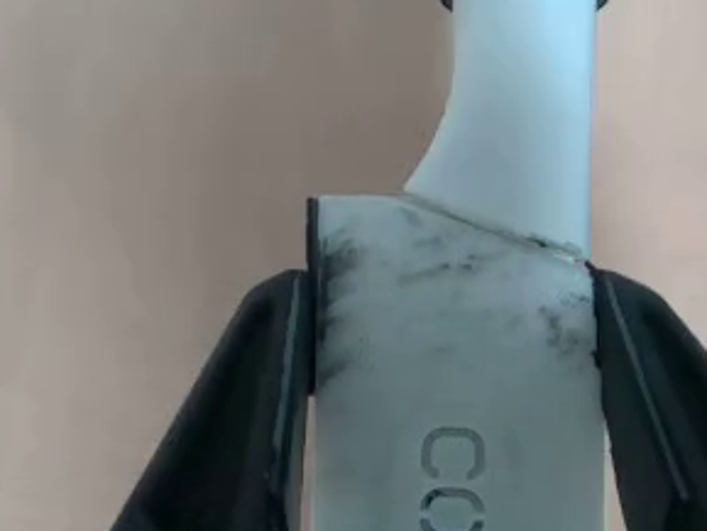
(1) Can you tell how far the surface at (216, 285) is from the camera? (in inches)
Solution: Roughly 7.4 in from the viewpoint.
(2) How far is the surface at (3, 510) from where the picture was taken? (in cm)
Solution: It's about 17.1 cm away.
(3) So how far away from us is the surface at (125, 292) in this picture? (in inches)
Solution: 7.4 in or so.
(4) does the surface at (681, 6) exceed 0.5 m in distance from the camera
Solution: No.
